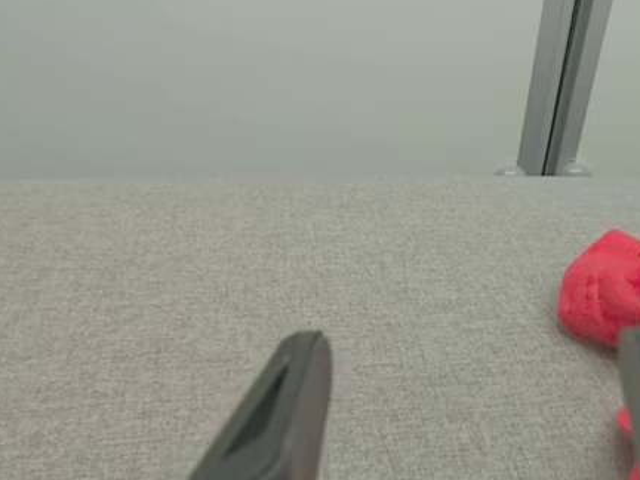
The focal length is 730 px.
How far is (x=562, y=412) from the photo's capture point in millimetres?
220

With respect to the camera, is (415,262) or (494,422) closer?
(494,422)

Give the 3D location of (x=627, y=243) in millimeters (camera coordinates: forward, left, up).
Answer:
(274, -119, -2)

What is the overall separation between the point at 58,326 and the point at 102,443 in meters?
0.06

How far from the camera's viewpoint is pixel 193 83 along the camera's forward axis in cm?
65.3

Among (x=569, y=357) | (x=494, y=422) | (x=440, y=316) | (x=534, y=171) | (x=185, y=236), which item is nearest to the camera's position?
(x=494, y=422)

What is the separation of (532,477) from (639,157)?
594 millimetres

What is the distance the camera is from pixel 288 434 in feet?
0.28

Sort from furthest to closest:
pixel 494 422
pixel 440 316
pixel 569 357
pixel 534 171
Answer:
pixel 534 171
pixel 440 316
pixel 569 357
pixel 494 422

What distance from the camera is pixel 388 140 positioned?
686 mm

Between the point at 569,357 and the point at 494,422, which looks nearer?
the point at 494,422

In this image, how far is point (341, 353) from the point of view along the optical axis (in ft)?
0.82

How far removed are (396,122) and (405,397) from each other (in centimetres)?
47.7

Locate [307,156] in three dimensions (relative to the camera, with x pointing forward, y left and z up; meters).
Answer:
(0.692, 0.010, 0.075)

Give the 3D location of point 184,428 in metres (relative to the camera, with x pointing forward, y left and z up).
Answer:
(0.222, 0.037, -0.054)

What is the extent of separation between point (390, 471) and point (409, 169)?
1.704 ft

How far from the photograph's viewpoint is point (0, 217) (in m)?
0.35

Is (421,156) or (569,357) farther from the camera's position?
(421,156)

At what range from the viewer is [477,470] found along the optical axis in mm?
202

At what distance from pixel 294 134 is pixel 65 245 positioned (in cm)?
37.8

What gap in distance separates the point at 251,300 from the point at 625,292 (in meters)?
0.13

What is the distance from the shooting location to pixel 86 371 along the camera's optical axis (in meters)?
0.25

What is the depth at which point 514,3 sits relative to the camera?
2.034 feet
